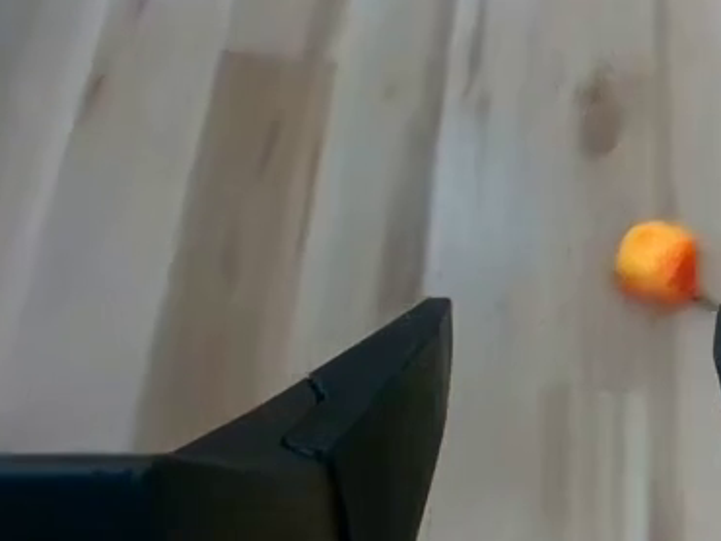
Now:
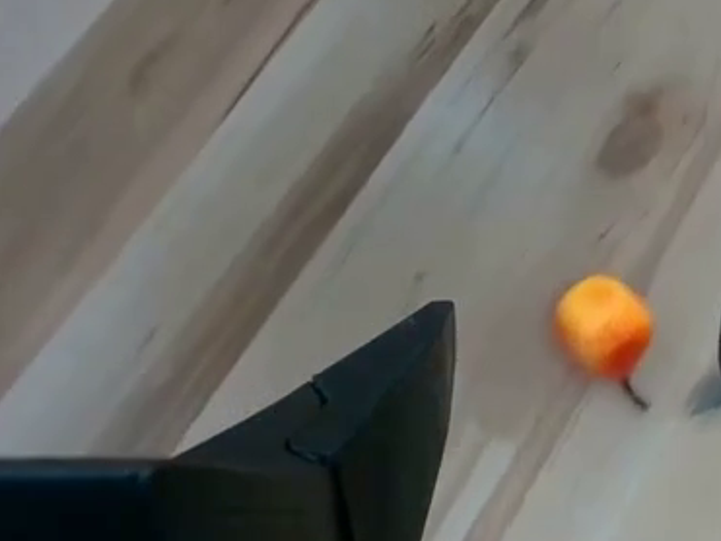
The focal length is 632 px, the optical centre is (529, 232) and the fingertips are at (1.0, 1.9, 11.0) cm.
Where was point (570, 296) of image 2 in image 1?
[622, 251]
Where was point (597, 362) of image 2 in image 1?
[669, 289]
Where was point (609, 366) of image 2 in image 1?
[679, 288]
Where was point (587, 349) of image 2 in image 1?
[655, 283]
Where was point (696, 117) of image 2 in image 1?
[637, 84]
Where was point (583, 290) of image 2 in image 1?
[630, 241]
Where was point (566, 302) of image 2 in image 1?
[621, 257]
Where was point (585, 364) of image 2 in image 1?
[662, 297]
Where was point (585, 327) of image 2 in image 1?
[645, 267]
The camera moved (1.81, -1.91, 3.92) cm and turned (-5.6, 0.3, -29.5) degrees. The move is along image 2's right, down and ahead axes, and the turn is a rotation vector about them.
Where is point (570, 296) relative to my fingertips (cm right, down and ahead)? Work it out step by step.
Match in image 1: (622, 251)
Lens distortion: small
Corrected for the turn = (622, 251) rotated by (5.6, -0.3, 29.5) degrees = (613, 234)
Shift in y = 234 − 296 = -62 px
Pixels from centre = 234 − 232 = 2 px
Depth = (focal length × move down − pixels from centre × move ahead) / shift = (632 × (-1.91) − 2 × 3.92) / (-62) = (-1207.12 − 7.84) / (-62) = -1214.96 / (-62) = 19.6 cm
Right of the camera = (x − centre x) × depth / focal length = (570 − 529) × 19.6 / 632 = 1.3 cm
Down from the camera = (y − centre y) × depth / focal length = (296 − 232) × 19.6 / 632 = 2.0 cm
From the fingertips = (right, down, depth) − fingertips = (1.3, 2.0, 19.6) − (1.0, 1.9, 11.0) = (0.3, 0.1, 8.6) cm
Would closing now pinch that exact spot? no
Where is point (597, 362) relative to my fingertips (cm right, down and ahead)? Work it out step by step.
Match in image 1: (669, 289)
Lens distortion: small
Corrected for the turn = (669, 289) rotated by (5.6, -0.3, 29.5) degrees = (634, 290)
Shift in y = 290 − 362 = -72 px
Pixels from centre = 290 − 232 = 58 px
Depth = (focal length × move down − pixels from centre × move ahead) / shift = (632 × (-1.91) − 58 × 3.92) / (-72) = (-1207.12 − 227.36) / (-72) = -1434.48 / (-72) = 19.9 cm
Right of the camera = (x − centre x) × depth / focal length = (597 − 529) × 19.9 / 632 = 2.1 cm
Down from the camera = (y − centre y) × depth / focal length = (362 − 232) × 19.9 / 632 = 4.1 cm
From the fingertips = (right, down, depth) − fingertips = (2.1, 4.1, 19.9) − (1.0, 1.9, 11.0) = (1.1, 2.2, 8.9) cm
Would closing now pinch that exact spot? no
